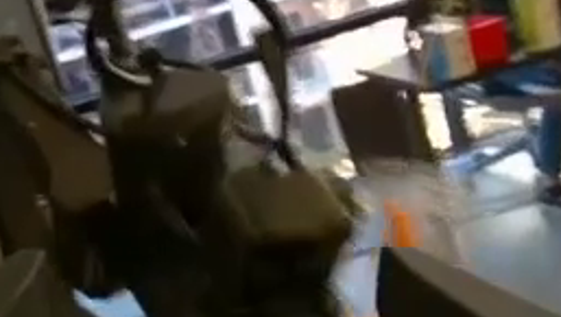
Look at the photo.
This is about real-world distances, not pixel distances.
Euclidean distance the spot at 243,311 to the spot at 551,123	311.0 centimeters
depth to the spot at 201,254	30.4 centimeters
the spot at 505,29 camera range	237.5 centimeters
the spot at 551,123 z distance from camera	317.5 centimeters
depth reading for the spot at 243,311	28.1 centimeters
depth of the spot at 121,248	35.3 centimeters
